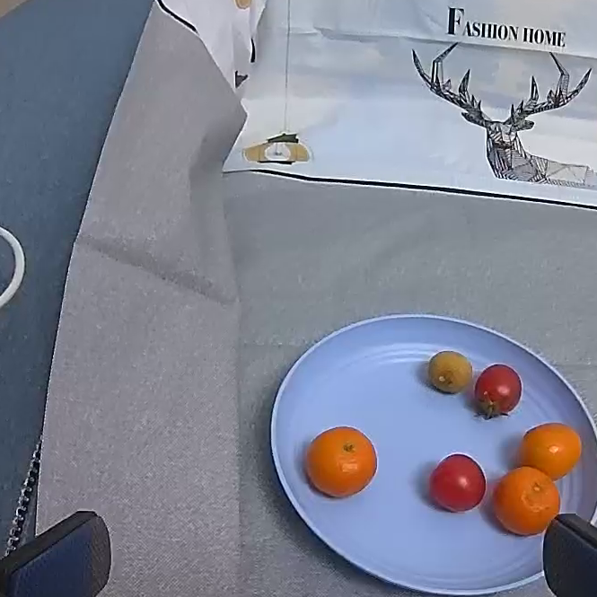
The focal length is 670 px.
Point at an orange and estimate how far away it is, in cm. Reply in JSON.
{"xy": [342, 456], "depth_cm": 34.2}
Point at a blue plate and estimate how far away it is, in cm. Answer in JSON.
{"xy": [362, 375], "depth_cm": 41.2}
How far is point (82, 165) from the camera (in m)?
0.344
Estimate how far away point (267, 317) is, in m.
0.450
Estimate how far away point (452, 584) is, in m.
0.322
